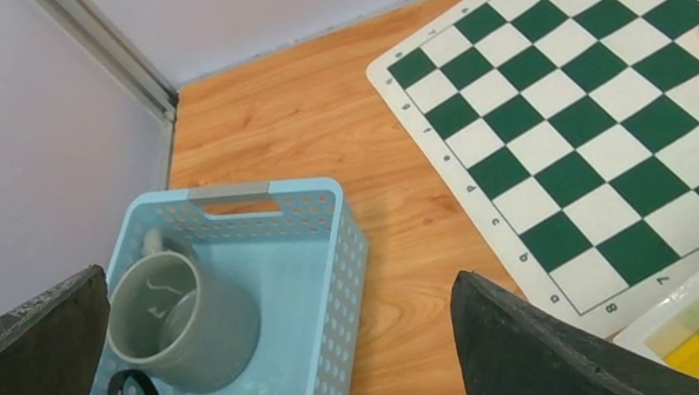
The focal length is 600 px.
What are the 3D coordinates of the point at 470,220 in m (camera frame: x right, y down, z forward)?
(0.094, 0.018, 0.483)

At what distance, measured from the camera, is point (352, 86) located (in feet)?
1.97

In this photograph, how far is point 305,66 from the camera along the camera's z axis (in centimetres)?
64.1

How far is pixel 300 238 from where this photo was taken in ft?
1.70

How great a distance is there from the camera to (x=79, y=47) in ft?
2.03

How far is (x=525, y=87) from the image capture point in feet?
1.72

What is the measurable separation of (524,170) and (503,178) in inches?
0.65

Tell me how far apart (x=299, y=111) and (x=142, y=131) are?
206 mm

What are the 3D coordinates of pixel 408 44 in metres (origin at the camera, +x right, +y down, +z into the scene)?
(0.056, -0.149, 0.598)

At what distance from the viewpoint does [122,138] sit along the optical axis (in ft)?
2.13

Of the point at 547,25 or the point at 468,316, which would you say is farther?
the point at 547,25

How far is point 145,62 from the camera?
69.4cm

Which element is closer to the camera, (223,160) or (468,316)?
(468,316)

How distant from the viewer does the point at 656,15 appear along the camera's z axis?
1.669 ft

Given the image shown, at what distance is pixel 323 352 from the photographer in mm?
398

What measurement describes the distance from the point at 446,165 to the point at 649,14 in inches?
7.94

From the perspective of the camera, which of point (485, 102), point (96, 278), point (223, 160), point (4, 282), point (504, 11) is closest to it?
point (96, 278)

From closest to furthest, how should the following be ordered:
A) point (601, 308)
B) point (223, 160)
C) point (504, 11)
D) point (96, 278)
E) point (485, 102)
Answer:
point (96, 278) < point (601, 308) < point (485, 102) < point (504, 11) < point (223, 160)

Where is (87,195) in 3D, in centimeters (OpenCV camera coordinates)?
(-26.3, -0.2, 57.6)

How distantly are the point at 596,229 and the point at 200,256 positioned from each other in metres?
0.34

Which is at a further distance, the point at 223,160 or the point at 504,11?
the point at 223,160

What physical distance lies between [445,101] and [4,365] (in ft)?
1.62

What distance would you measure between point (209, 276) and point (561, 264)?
25.9 centimetres
